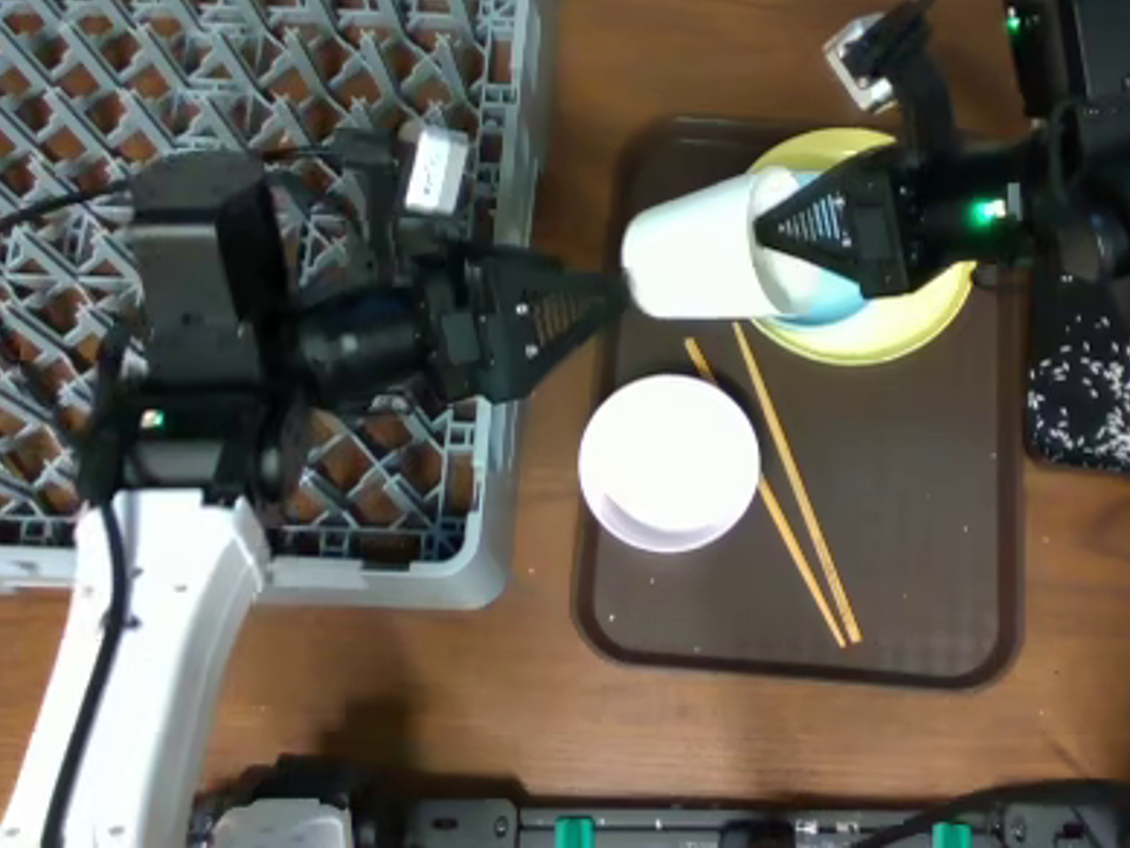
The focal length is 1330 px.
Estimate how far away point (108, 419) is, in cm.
54.7
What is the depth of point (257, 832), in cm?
64.3
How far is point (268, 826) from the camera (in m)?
0.649
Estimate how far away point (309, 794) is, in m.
0.680
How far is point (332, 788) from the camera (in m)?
0.687
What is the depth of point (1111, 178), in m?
0.526
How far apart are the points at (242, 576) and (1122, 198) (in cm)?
38.0
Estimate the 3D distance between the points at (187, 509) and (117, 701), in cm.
8.0
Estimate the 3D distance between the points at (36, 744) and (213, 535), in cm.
9.4
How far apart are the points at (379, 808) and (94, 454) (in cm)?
28.5
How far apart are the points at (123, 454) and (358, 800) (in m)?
0.267
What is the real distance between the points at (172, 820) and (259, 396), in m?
0.170
